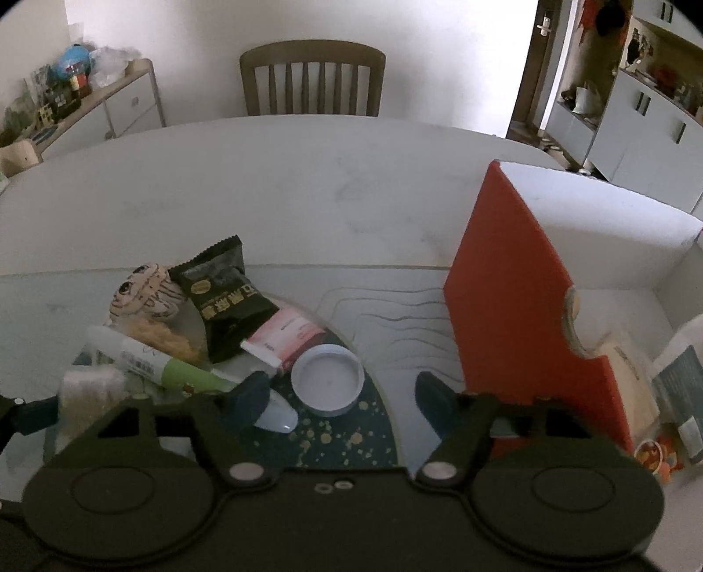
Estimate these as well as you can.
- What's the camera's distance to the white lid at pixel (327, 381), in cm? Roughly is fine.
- 18 cm
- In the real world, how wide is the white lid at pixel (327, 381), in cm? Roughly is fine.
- 4 cm
